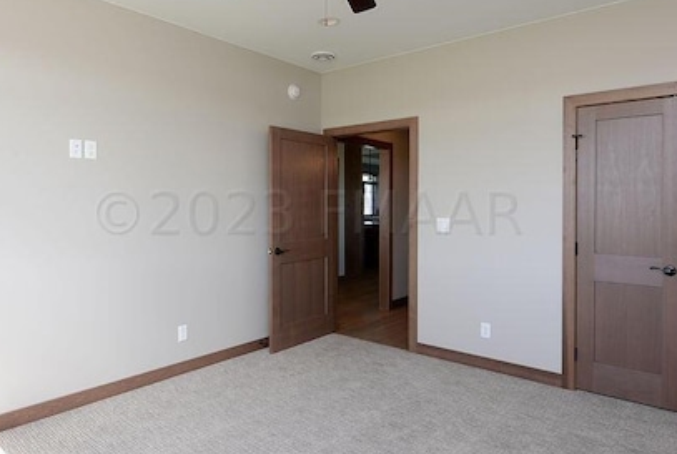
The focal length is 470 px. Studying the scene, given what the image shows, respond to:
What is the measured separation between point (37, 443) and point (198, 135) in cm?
240

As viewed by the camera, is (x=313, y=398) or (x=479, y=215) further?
(x=479, y=215)

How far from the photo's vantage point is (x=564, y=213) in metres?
3.61

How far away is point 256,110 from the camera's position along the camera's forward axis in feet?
14.3

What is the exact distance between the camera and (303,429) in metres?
2.90

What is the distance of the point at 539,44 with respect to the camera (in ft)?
12.1

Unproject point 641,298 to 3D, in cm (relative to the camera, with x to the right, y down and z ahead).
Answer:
(206, 48, 339)

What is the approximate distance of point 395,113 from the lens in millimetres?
4496

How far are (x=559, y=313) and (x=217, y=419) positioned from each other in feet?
8.50

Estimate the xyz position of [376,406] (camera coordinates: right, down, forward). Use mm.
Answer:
(249, 1220, 3272)

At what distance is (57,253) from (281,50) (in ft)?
8.48

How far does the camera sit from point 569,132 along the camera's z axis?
3.57m

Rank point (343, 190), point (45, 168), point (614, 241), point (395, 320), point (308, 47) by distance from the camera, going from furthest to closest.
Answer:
point (343, 190) → point (395, 320) → point (308, 47) → point (614, 241) → point (45, 168)

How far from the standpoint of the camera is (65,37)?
2979 mm

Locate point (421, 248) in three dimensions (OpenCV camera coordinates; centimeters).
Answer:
(75, 19, 437)

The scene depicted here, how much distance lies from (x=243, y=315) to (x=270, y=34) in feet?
8.12

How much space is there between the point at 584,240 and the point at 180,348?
321 cm

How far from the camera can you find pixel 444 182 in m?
4.23

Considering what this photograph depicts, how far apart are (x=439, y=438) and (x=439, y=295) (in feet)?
5.25

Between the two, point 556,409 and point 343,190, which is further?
point 343,190

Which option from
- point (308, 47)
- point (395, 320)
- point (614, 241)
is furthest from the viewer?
point (395, 320)

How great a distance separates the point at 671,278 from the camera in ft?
10.8

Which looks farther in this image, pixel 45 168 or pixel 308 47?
pixel 308 47
